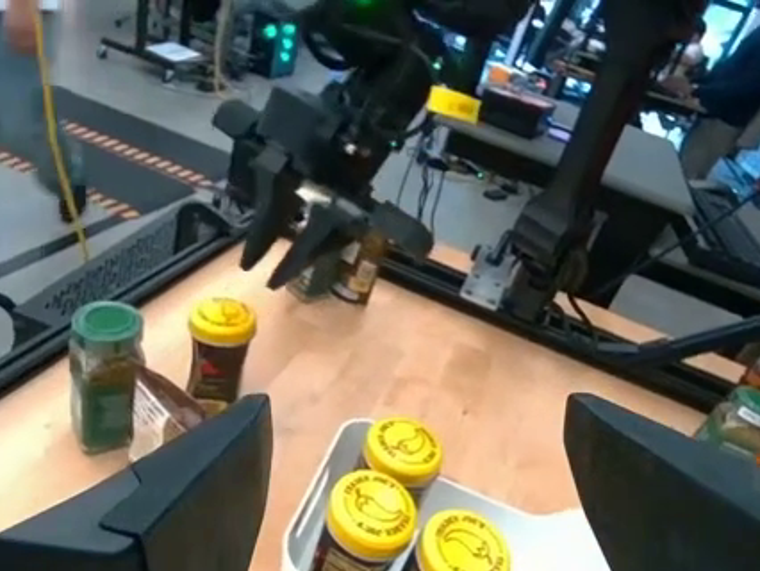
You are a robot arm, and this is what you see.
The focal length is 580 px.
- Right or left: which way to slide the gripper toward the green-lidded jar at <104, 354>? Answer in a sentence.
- For the green-lidded jar at <104, 354>, it's left.
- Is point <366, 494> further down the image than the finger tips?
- Yes.
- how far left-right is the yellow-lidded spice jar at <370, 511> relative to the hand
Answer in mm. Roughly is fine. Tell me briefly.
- Maybe 6 millimeters left.
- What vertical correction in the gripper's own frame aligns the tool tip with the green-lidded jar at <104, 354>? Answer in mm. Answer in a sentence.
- Move 89 millimeters down.
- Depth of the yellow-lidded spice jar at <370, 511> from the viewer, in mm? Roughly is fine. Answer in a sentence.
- That's 301 millimeters.
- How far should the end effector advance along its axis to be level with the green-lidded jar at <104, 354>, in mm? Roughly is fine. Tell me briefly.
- Approximately 248 millimeters.
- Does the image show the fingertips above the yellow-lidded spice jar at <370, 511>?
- Yes.
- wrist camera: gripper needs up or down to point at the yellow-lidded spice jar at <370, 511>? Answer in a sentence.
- Camera frame says down.
